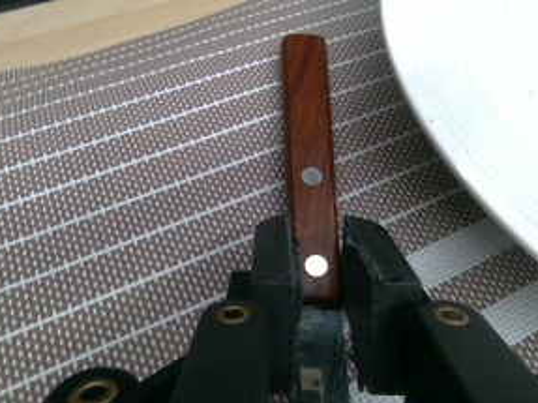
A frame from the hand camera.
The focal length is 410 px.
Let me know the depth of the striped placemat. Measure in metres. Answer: 0.13 m or so.
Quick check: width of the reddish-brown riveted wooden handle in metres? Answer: About 0.01 m.
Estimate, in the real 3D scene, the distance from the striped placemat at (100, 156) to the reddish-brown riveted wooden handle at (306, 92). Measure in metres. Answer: The distance is about 0.07 m.
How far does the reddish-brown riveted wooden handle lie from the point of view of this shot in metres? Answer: Depth: 0.12 m.
